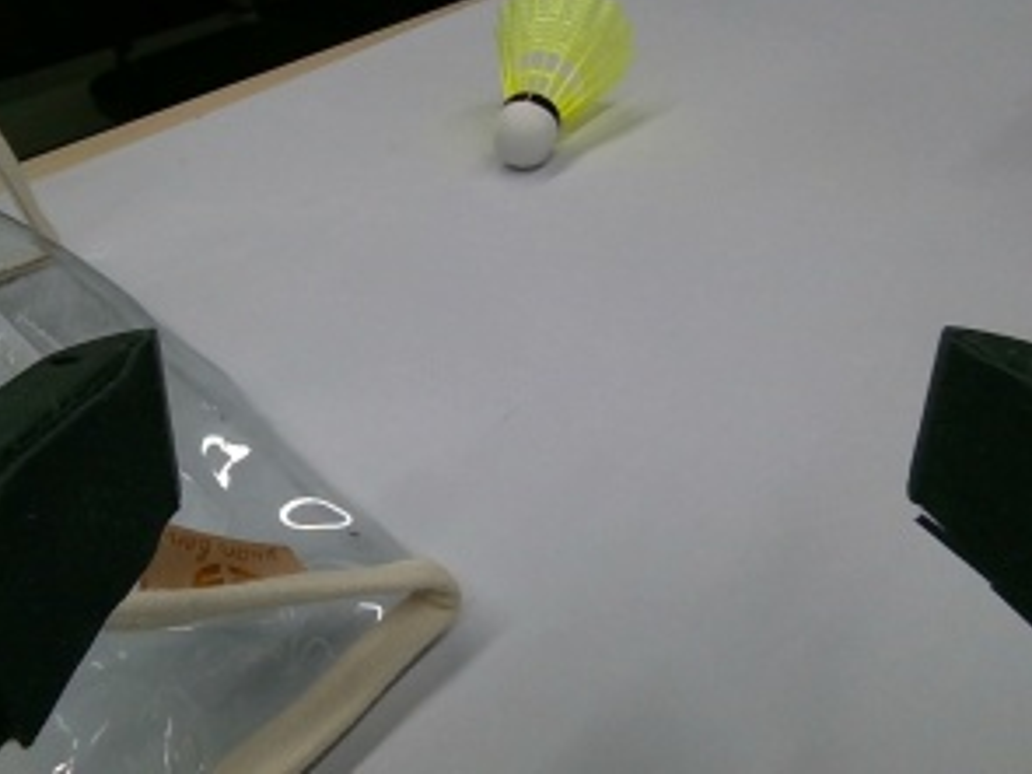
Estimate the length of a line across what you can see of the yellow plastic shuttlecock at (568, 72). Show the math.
True size ≈ 5.5 cm
Endpoints: (500, 70), (619, 74)
Size in pixels = sqrt((619 - 500)^2 + (74 - 70)^2) = 119 px
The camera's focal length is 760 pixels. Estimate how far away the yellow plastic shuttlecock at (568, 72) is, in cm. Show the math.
Distance = focal length * true size / size in pixels = 760 * 5.5 / 119 = 35.1 cm
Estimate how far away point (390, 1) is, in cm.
133.1
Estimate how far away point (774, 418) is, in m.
0.193
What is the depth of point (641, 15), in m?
0.481
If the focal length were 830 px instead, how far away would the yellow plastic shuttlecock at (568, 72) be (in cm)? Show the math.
Distance = focal length * true size / size in pixels = 830 * 5.5 / 119 = 38.4 cm
